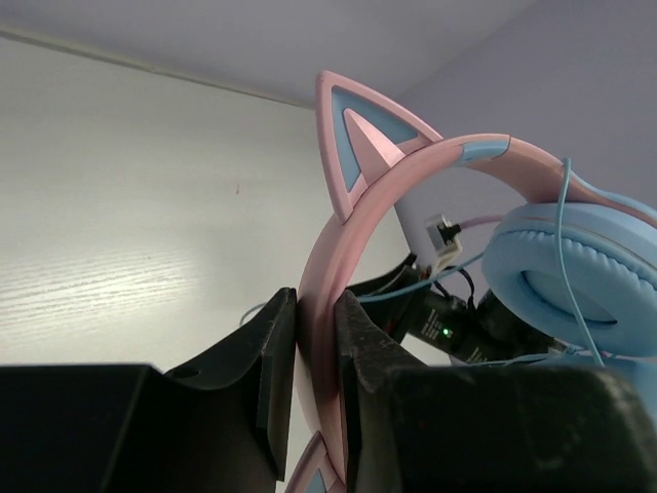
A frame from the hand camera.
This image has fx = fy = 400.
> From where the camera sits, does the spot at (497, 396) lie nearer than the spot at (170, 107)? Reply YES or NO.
YES.
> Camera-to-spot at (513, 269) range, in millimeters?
About 196 millimeters.
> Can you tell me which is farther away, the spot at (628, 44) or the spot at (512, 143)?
The spot at (628, 44).
